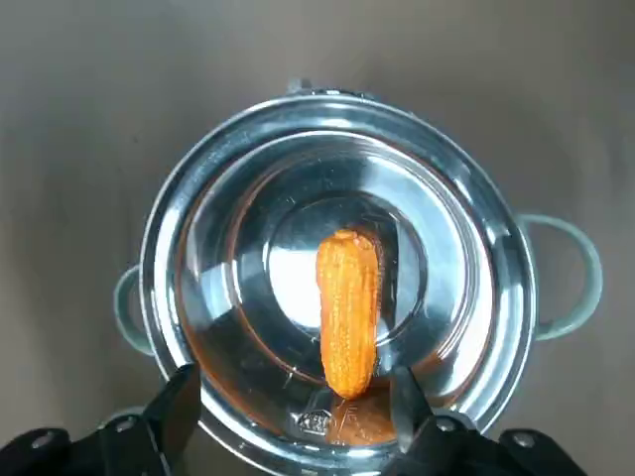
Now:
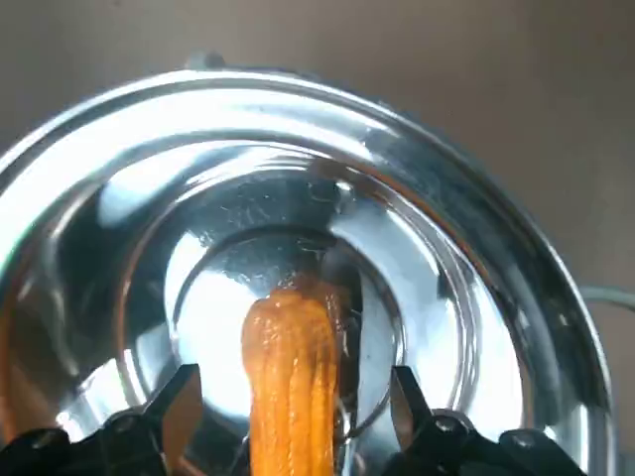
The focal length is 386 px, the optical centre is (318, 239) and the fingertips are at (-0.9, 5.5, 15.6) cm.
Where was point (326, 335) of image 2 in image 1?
[373, 259]
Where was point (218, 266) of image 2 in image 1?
[298, 217]
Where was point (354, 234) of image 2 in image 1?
[392, 196]
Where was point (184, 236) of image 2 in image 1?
[275, 198]
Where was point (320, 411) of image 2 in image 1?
[368, 307]
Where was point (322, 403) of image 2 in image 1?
[369, 302]
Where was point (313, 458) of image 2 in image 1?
[362, 338]
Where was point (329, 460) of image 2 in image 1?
[373, 344]
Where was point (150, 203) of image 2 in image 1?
[252, 177]
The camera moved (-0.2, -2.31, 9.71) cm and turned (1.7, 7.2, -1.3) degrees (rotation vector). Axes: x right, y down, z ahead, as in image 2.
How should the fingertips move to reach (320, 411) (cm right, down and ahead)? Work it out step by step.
Same point in image 1: (368, 307)
Lens distortion: small
With the camera's turn undone = (368, 307) rotated by (-1.7, -7.2, 1.3) degrees = (318, 319)
Disparity in y = 319 - 411 = -92 px
Pixels from centre = 319 - 239 = 80 px
Depth = (focal length × move down - pixels from centre × move ahead) / disparity = (386 × (-2.31) - 80 × 9.71) / (-92) = (-891.66 - 776.8) / (-92) = -1668.46 / (-92) = 18.1 cm
Right of the camera = (x - centre x) × depth / focal length = (320 - 318) × 18.1 / 386 = 0.1 cm
Down from the camera = (y - centre y) × depth / focal length = (411 - 239) × 18.1 / 386 = 8.1 cm
Offset = (right, down, depth) - fingertips = (0.1, 8.1, 18.1) - (-0.9, 5.5, 15.6) = (1.0, 2.6, 2.5) cm
Between the fingers? no
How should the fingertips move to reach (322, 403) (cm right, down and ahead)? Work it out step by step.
Same point in image 1: (369, 302)
Lens distortion: small
With the camera's turn undone = (369, 302) rotated by (-1.7, -7.2, 1.3) degrees = (319, 314)
Disparity in y = 314 - 403 = -89 px
Pixels from centre = 314 - 239 = 75 px
Depth = (focal length × move down - pixels from centre × move ahead) / disparity = (386 × (-2.31) - 75 × 9.71) / (-89) = (-891.66 - 728.25) / (-89) = -1619.91 / (-89) = 18.2 cm
Right of the camera = (x - centre x) × depth / focal length = (322 - 318) × 18.2 / 386 = 0.2 cm
Down from the camera = (y - centre y) × depth / focal length = (403 - 239) × 18.2 / 386 = 7.7 cm
Offset = (right, down, depth) - fingertips = (0.2, 7.7, 18.2) - (-0.9, 5.5, 15.6) = (1.1, 2.2, 2.6) cm
Between the fingers? no
